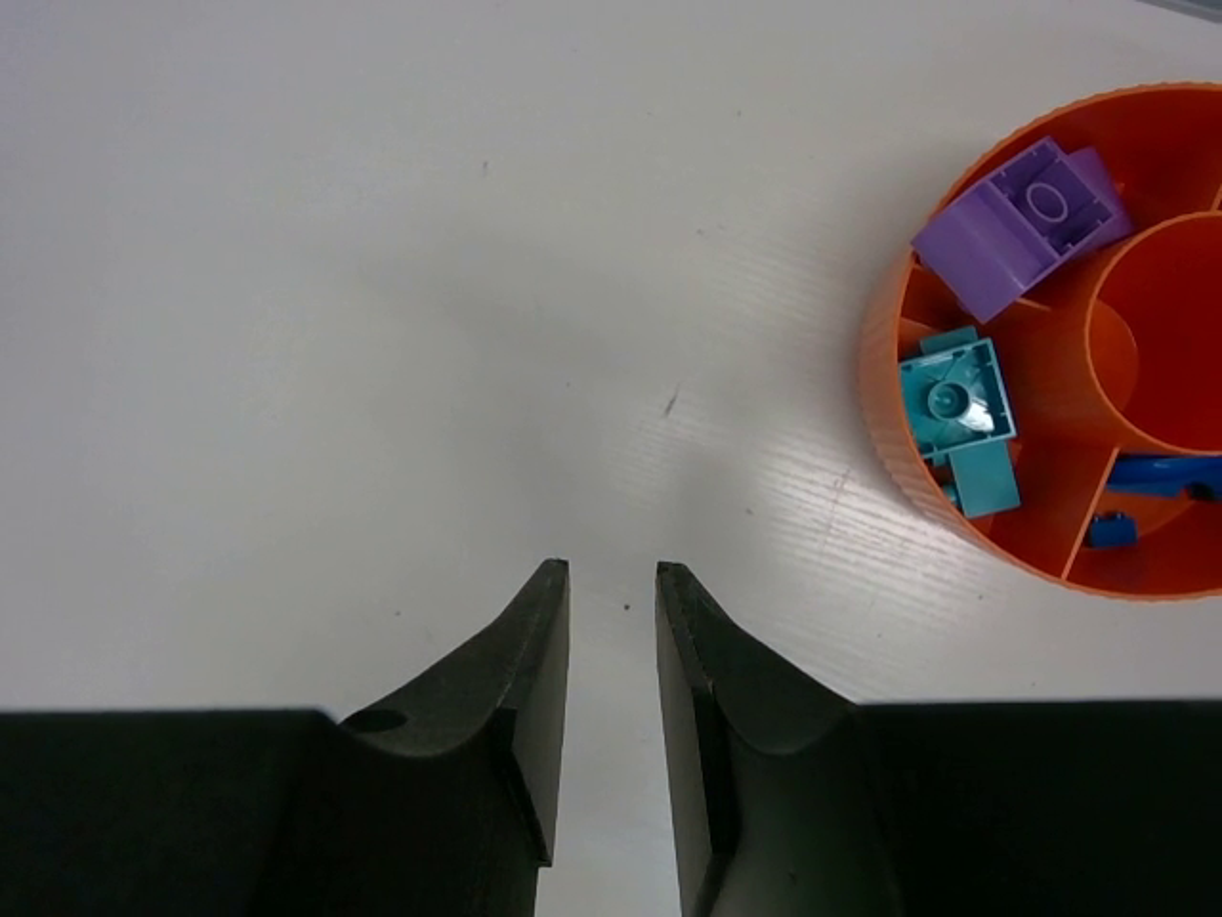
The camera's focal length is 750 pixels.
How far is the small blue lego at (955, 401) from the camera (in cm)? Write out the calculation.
True size: about 6.3 cm
Endpoints: (939, 334), (984, 514)
Size in the image = sqrt((984 - 939)^2 + (514 - 334)^2) = 186 px
Distance from the camera = focal length * true size / size in the image = 750 * 6.3 / 186 = 25.4 cm
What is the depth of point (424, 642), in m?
0.345
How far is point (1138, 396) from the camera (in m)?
0.270
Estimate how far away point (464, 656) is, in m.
0.095
